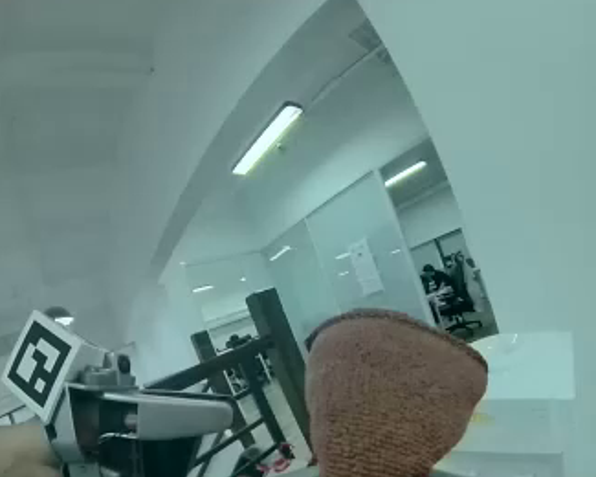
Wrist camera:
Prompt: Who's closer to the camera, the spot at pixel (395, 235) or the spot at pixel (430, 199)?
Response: The spot at pixel (395, 235).

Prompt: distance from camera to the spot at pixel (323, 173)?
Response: About 3.62 meters.

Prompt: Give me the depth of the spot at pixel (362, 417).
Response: About 0.06 meters.

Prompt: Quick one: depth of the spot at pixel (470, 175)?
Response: About 0.69 meters.

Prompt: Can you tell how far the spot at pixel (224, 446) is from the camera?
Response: About 1.12 meters.

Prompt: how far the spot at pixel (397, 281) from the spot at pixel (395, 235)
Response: About 0.52 meters.

